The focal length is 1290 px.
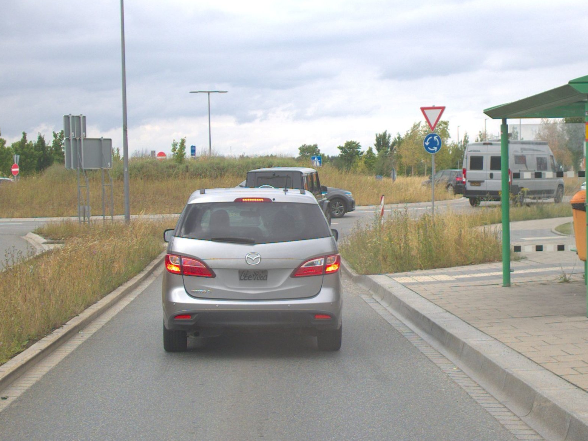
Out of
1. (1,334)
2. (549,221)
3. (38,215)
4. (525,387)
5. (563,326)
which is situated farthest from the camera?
(38,215)

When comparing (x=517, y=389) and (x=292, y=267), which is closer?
(x=517, y=389)

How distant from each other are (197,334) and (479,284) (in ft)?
24.9

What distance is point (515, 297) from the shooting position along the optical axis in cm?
1632

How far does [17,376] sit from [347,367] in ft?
9.72

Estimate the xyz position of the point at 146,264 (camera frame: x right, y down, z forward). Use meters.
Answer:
(-2.70, 0.81, 23.63)

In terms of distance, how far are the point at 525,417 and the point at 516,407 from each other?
0.43 m

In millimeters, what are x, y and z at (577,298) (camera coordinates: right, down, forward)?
(3421, 937, 15666)

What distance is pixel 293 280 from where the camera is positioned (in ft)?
38.7

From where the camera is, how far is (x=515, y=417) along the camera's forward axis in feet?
29.4

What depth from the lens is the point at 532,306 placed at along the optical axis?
15.0 m

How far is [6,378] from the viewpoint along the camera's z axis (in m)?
10.2

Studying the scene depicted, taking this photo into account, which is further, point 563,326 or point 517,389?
point 563,326

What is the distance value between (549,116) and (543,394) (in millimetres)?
9141

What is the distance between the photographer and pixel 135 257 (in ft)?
73.8

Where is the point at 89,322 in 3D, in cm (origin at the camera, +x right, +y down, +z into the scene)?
(-232, 115, 1463)

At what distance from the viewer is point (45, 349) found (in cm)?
1204

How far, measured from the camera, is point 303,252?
11782 millimetres

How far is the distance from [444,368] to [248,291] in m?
1.89

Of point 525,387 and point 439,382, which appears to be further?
point 439,382

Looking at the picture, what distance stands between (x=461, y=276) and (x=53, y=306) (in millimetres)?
8277

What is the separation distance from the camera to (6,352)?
1109cm

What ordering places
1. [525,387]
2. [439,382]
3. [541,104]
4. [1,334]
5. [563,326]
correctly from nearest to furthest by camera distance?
[525,387] → [439,382] → [1,334] → [563,326] → [541,104]
